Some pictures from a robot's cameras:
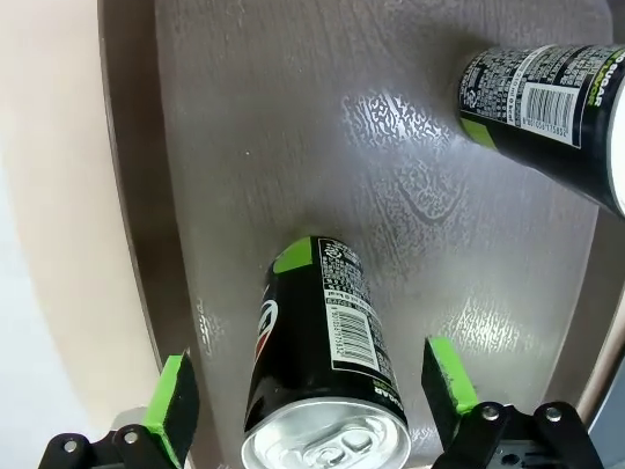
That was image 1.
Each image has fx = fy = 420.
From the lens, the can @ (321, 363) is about 0.120 metres away.
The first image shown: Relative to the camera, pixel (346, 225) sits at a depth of 0.214 metres.
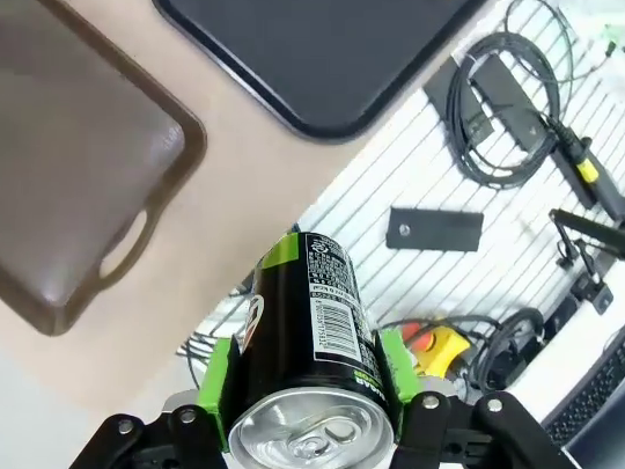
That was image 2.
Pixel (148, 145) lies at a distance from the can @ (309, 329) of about 0.309 metres.
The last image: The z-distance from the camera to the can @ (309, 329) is 0.126 metres.
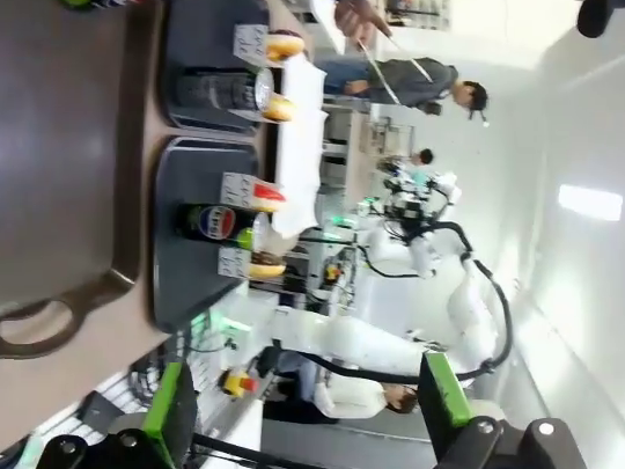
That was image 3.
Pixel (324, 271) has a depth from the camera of 3.042 metres.
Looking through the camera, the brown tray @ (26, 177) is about 0.279 metres away.
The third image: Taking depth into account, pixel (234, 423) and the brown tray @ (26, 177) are 1.113 metres apart.
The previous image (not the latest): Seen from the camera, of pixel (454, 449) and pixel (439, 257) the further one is pixel (439, 257).
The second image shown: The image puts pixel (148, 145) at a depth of 0.369 metres.
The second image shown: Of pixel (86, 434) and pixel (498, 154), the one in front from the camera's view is pixel (86, 434).
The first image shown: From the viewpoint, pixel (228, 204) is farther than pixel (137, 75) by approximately 0.037 metres.
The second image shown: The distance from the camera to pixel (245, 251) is 0.420 metres.
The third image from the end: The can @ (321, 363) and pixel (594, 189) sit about 0.093 metres from each other.
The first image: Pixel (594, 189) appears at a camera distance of 0.096 metres.
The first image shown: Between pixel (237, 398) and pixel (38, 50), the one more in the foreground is pixel (38, 50).
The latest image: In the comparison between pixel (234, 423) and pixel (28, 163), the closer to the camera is pixel (28, 163).
